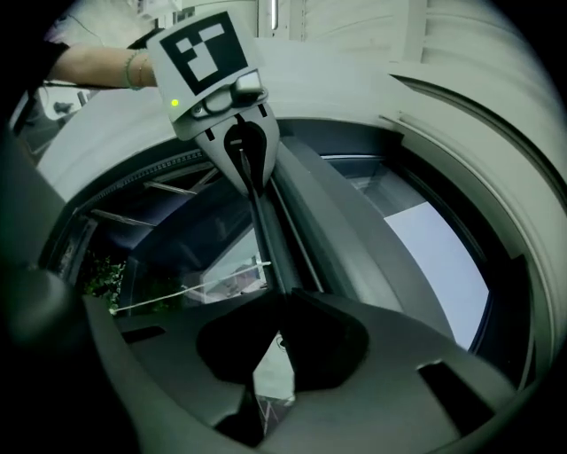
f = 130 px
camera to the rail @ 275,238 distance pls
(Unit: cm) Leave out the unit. 13.8
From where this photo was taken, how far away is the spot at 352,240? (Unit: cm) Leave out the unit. 11.9
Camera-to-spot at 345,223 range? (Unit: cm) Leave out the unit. 12.8
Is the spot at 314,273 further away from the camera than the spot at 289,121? no
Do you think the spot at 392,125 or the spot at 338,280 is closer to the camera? spot at 338,280
